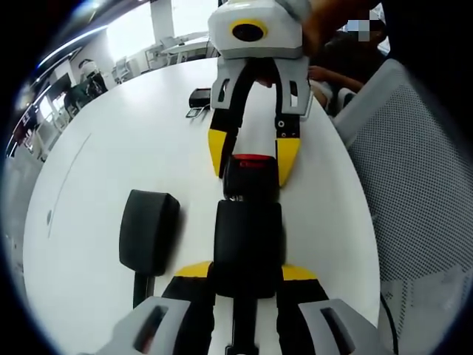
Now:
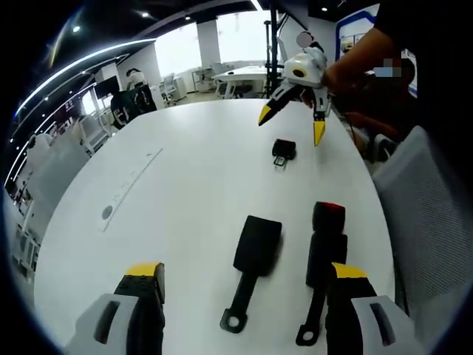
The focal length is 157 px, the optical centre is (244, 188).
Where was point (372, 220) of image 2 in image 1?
[338, 177]
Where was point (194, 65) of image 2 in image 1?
[148, 44]
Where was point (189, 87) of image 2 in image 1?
[143, 67]
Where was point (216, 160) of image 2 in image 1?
[130, 130]
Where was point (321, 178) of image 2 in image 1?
[254, 124]
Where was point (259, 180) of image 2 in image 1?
[169, 140]
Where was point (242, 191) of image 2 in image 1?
[147, 157]
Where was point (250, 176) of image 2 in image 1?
[160, 137]
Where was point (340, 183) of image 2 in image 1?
hidden
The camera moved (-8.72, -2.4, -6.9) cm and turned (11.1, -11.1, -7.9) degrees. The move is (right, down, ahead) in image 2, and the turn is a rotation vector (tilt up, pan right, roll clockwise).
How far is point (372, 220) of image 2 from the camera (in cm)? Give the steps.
Same point in image 1: (338, 177)
Lens distortion: too large to triangulate
Depth ≈ 20.8 cm
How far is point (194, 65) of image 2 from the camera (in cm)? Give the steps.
Same point in image 1: (148, 44)
Lens distortion: too large to triangulate
Depth ≈ 343.4 cm
